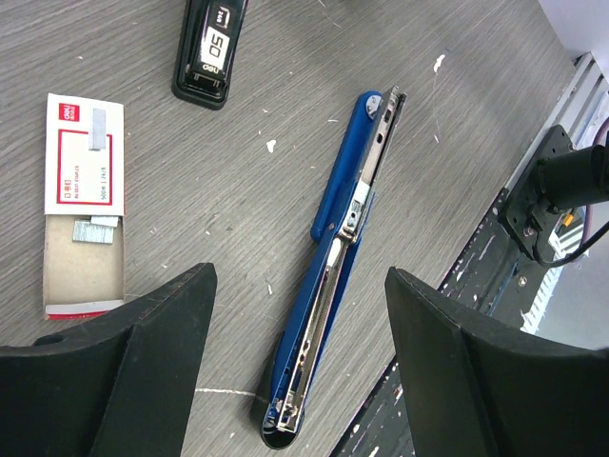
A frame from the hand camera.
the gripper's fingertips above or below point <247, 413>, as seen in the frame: Above.
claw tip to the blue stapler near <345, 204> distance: 12.9 centimetres.
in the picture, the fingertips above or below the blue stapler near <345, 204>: Below.
